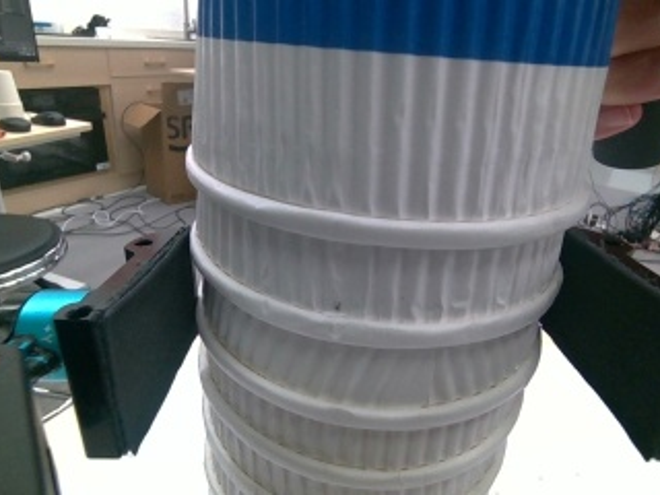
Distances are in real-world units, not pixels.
Euclidean distance point [318, 361] to point [60, 252]: 104.4 cm
more remote of point [60, 252] and point [318, 361]: point [60, 252]
point [339, 467] distance from lens: 7.3 cm
point [29, 42] → point [93, 203] length: 108.9 cm
farther from camera (point [407, 260] vs point [93, 203]): point [93, 203]
measured depth of point [555, 153]: 6.0 cm
point [29, 42] depth estimate: 149.7 cm
